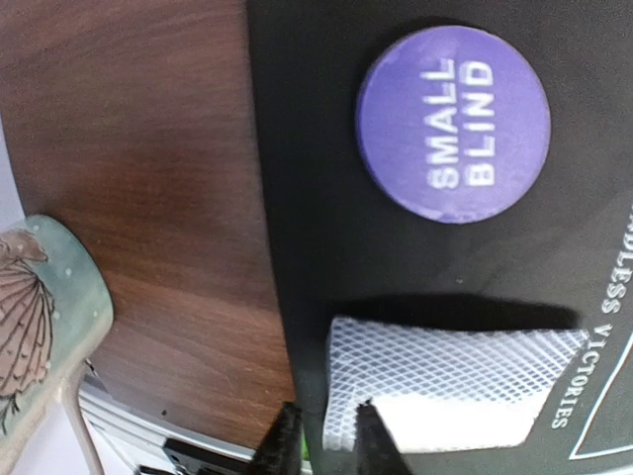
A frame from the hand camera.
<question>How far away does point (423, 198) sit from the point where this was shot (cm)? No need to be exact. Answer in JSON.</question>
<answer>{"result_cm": 8}</answer>
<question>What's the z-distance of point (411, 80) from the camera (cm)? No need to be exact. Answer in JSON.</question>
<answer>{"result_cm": 7}</answer>
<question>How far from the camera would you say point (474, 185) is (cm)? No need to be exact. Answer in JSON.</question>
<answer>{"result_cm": 7}</answer>
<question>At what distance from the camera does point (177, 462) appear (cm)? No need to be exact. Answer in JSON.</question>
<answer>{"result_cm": 22}</answer>
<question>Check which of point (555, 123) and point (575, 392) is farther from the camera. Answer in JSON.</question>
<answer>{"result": "point (575, 392)"}</answer>
